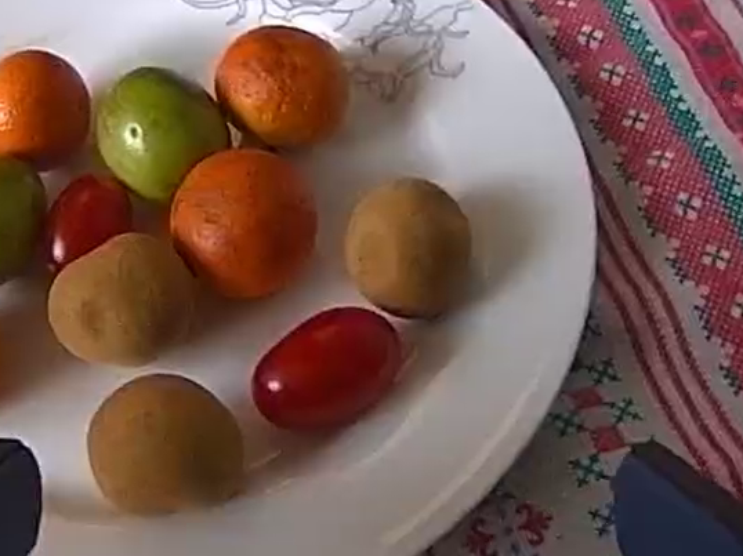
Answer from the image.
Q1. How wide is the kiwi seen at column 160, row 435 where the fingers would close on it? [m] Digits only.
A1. 0.030

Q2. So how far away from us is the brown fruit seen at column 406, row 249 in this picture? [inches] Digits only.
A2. 8.2

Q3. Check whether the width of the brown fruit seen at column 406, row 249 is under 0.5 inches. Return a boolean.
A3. False

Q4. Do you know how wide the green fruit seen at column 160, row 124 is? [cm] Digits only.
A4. 2.8

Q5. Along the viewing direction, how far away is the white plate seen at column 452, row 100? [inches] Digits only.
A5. 9.9

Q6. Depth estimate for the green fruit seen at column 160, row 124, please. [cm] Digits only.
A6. 23.0

